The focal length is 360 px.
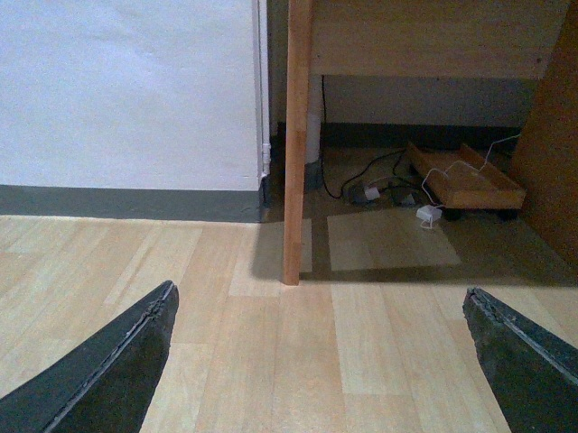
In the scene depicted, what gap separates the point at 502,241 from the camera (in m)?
1.07

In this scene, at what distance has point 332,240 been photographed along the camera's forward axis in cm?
105.6

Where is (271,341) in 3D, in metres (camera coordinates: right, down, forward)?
(-0.035, 0.245, 0.737)

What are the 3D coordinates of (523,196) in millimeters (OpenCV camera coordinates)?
(752, -82, 1145)

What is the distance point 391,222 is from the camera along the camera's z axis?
45.09 inches

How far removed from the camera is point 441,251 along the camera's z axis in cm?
101.9

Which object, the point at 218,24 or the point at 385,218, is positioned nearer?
the point at 218,24

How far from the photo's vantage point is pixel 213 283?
0.89 meters

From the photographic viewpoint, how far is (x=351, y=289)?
0.88 meters

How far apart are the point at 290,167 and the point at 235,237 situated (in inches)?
15.10

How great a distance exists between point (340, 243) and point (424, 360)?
0.42 meters

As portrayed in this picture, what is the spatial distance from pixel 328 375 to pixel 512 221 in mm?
871

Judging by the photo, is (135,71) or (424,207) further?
(424,207)

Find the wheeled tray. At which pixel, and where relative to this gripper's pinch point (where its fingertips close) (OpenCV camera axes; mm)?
(465, 185), offset (596, -146, 1125)

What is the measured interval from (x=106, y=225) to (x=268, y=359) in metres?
0.70

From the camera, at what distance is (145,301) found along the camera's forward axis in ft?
0.29

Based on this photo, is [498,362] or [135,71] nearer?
[498,362]

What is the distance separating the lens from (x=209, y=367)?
0.68 metres
